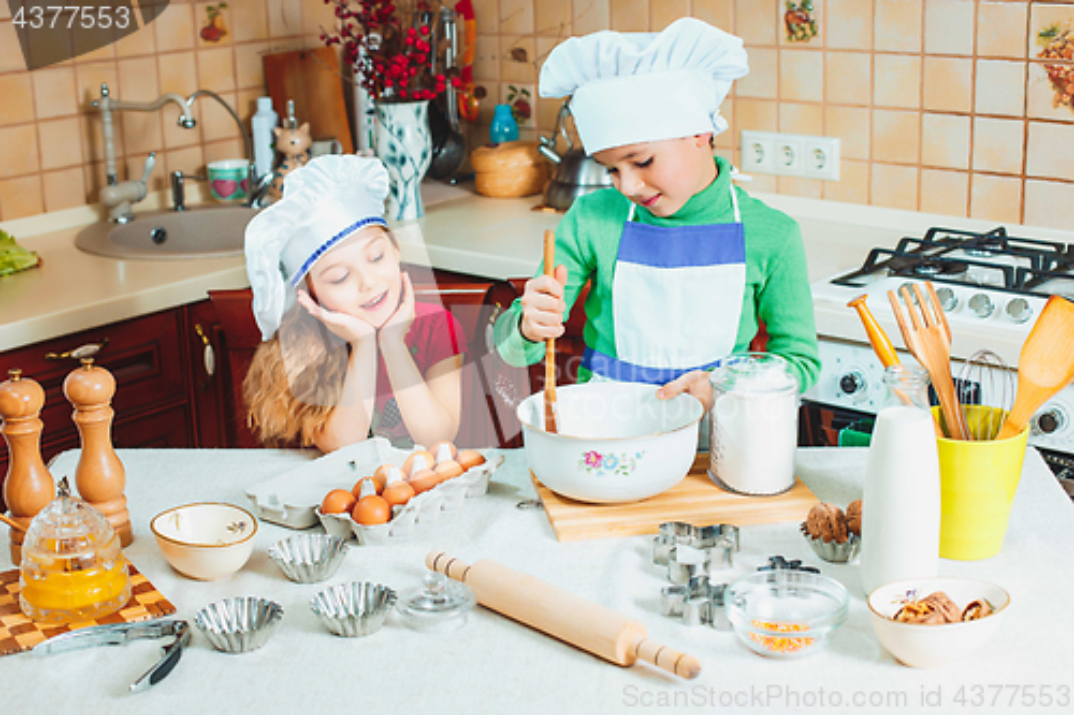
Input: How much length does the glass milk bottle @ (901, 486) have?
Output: 0.25 metres.
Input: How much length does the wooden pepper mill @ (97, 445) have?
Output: 0.25 metres.
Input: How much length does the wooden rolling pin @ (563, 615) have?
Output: 0.34 metres.
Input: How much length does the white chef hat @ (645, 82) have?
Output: 0.30 metres.
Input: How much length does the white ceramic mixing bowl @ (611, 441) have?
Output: 0.22 metres.
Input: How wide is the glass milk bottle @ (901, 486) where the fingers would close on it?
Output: 0.09 metres.
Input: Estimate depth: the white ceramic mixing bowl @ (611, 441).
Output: 2.15 metres.
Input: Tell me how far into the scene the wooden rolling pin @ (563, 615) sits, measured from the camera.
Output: 1.94 metres.
